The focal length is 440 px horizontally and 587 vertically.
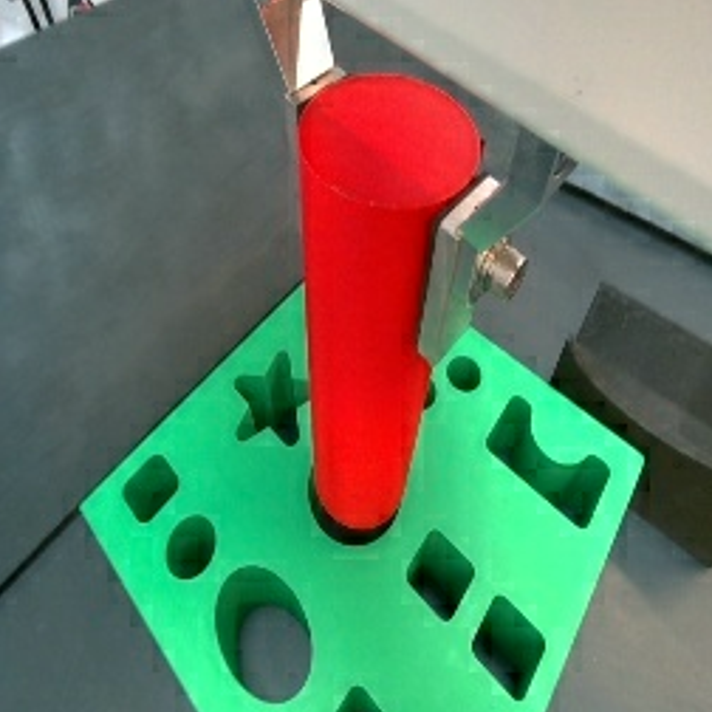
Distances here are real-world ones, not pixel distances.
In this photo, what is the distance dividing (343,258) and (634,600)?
259mm

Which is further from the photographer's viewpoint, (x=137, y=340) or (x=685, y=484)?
(x=137, y=340)

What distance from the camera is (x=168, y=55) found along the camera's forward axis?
334 millimetres

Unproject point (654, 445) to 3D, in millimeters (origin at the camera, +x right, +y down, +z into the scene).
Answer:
(173, 39, 258)

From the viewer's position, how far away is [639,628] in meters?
0.258

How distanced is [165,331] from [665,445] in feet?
1.088

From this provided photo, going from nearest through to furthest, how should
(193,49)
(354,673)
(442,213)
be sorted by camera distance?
(442,213)
(354,673)
(193,49)

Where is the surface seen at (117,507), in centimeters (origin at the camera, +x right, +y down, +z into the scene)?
(-13.5, 6.4, 24.5)

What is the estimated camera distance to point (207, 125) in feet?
1.149

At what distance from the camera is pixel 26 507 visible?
27.5 cm

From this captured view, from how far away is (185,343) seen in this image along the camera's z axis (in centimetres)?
33.5

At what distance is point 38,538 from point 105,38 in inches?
10.33

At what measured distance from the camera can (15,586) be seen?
0.895ft

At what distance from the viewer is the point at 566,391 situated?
28.3 cm

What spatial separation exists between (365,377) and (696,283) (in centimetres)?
39.0

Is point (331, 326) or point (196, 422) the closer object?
point (331, 326)

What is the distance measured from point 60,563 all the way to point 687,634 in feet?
1.259

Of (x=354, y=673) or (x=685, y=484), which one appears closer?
(x=354, y=673)

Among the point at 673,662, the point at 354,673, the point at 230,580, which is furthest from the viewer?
the point at 673,662

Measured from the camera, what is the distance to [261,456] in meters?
0.260

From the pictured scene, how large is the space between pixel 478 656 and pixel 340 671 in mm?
90

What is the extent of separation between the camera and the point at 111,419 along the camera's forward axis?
305mm

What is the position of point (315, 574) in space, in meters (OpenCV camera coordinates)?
(-0.021, 0.084, 0.226)
